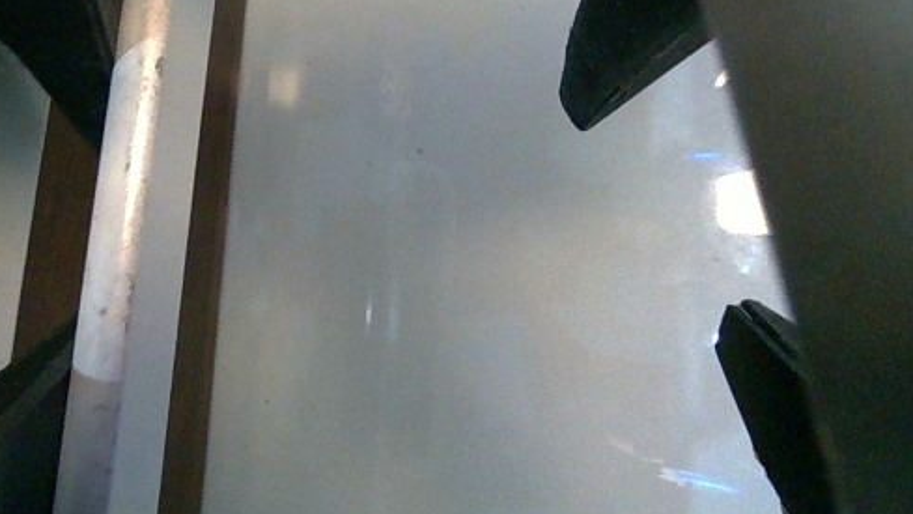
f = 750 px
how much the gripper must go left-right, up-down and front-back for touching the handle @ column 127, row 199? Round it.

left: 3 centimetres, up: 2 centimetres, back: 1 centimetre

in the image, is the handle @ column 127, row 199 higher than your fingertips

yes

